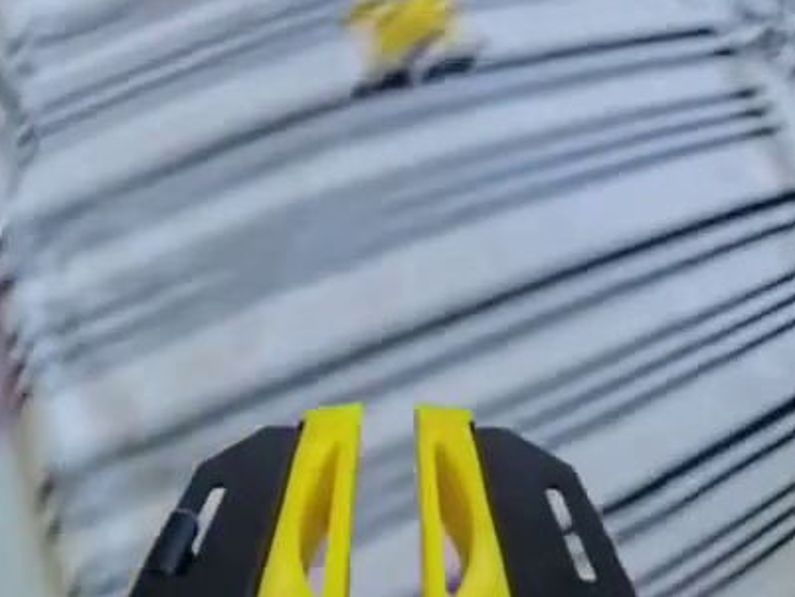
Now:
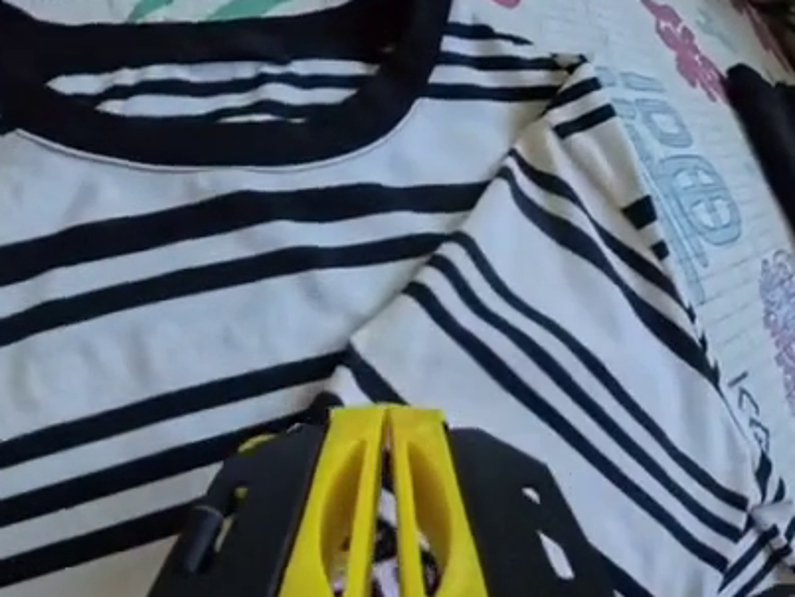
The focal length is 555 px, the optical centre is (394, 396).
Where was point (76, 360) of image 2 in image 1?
out of view
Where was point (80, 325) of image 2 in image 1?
out of view
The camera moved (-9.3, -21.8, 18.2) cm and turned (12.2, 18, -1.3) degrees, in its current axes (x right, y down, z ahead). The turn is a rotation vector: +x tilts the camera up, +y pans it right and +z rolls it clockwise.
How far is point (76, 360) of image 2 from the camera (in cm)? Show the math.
Same point in image 1: out of view, so can't triangulate
Depth by eye ≈ 16.3 cm
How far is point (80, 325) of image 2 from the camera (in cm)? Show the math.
Same point in image 1: out of view, so can't triangulate
Depth by eye ≈ 16.6 cm
